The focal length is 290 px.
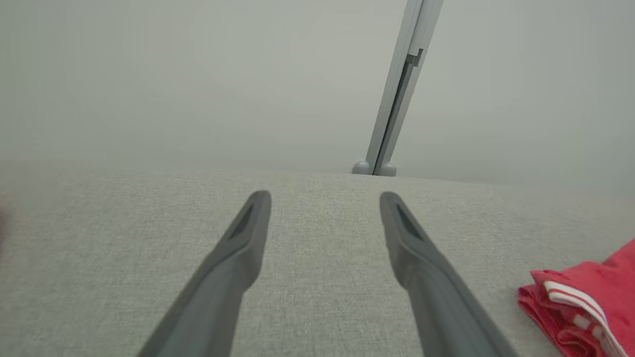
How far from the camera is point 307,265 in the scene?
22.4cm

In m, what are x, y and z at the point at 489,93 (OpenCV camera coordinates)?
(0.388, -0.191, 0.625)

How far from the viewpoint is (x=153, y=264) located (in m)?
0.210

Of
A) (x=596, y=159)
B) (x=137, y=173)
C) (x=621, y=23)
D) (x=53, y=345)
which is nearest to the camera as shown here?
(x=53, y=345)

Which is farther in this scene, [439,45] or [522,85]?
[522,85]

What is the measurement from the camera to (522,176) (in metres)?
0.760

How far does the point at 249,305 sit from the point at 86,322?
0.092 m

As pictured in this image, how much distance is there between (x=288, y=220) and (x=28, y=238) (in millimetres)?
196

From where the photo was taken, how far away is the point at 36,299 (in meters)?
0.177

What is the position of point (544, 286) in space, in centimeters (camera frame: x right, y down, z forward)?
(16.2, 7.8, 19.3)

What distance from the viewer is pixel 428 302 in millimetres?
67

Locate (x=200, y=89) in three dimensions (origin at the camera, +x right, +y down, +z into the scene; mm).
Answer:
(-222, -171, 564)

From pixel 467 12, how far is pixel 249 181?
0.529 m

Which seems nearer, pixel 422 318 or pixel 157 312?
pixel 422 318

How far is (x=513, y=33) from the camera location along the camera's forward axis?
0.559m

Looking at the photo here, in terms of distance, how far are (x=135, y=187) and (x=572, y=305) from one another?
0.381 m

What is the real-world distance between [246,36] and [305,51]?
4.22 inches

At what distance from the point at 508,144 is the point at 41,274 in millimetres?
852

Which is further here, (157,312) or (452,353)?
(157,312)

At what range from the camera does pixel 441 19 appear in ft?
1.768

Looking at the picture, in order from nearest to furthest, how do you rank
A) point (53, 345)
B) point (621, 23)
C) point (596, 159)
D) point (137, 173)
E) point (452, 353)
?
point (452, 353) < point (53, 345) < point (137, 173) < point (621, 23) < point (596, 159)

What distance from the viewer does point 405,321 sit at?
191 mm

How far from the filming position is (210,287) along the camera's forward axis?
69 mm
